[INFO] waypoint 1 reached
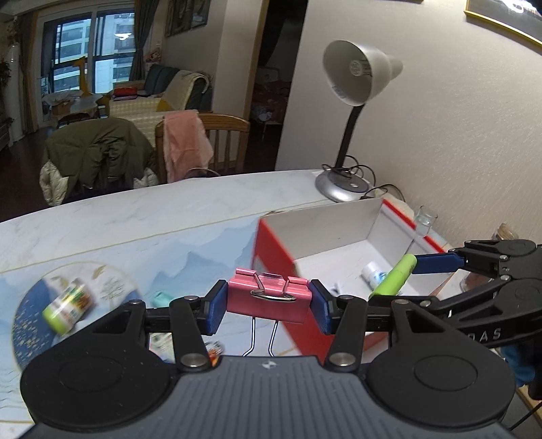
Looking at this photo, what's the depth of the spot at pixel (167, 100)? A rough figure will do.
Estimated at 7 ft.
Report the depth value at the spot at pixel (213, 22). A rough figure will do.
Its depth is about 5 ft.
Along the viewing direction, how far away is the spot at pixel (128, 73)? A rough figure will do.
It's roughly 11 ft from the lens.
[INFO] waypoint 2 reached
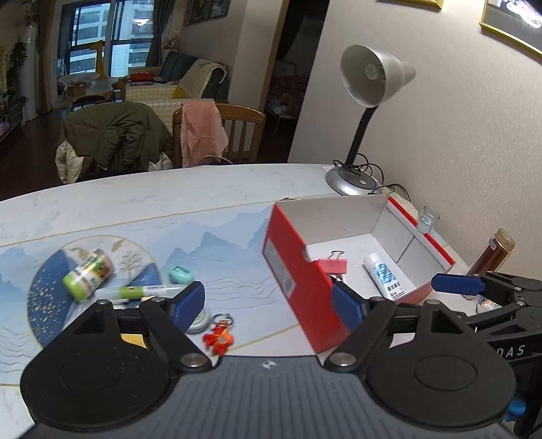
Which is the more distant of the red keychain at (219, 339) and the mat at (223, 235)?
The mat, it's more distant.
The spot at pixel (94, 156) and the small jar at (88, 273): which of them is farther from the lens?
The spot at pixel (94, 156), it's more distant.
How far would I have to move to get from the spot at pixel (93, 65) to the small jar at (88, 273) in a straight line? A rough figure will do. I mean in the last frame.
Estimated: 15 ft.
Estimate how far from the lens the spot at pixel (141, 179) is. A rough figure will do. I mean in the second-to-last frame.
I'd estimate 4 ft.
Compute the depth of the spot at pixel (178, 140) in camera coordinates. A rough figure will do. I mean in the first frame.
About 3 ft from the camera.
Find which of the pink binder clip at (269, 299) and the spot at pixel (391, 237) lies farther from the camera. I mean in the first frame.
The spot at pixel (391, 237), I'd say.
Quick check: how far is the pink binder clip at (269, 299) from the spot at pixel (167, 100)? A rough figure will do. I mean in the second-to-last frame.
Approximately 8 ft.
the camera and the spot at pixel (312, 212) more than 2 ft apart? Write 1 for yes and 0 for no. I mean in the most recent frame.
0
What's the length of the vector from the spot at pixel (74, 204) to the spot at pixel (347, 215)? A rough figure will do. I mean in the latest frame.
Close to 2 ft.
